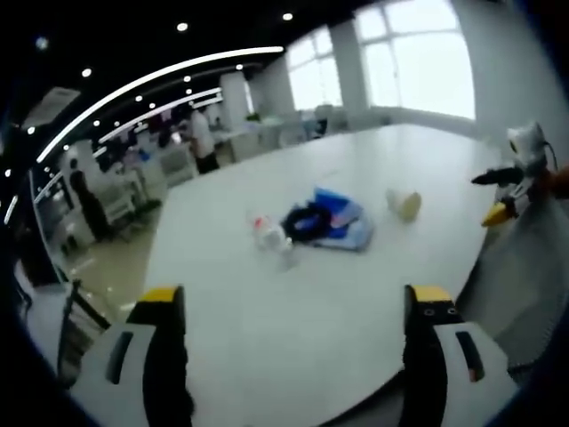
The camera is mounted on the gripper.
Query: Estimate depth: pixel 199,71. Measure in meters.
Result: 3.668 m
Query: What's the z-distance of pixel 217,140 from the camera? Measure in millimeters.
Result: 2614 mm
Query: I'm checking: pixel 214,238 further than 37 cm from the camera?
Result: yes
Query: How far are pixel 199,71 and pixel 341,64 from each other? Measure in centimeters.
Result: 376.0 cm
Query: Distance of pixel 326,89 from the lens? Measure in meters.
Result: 3.256 m
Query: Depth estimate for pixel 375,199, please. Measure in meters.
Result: 0.504 m
